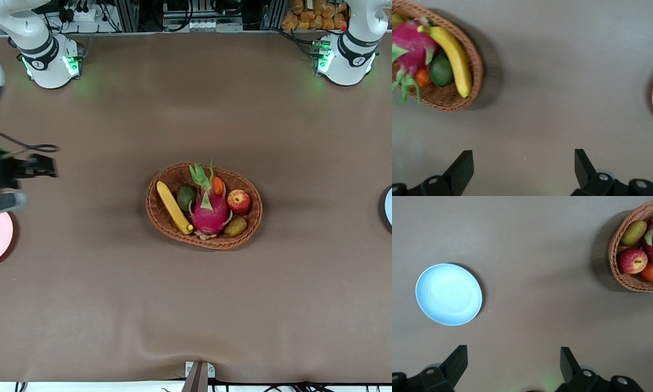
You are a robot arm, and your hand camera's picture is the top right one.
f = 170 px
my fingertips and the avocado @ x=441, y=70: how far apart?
Something like 0.375 m.
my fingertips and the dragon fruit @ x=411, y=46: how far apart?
Something like 0.397 m.
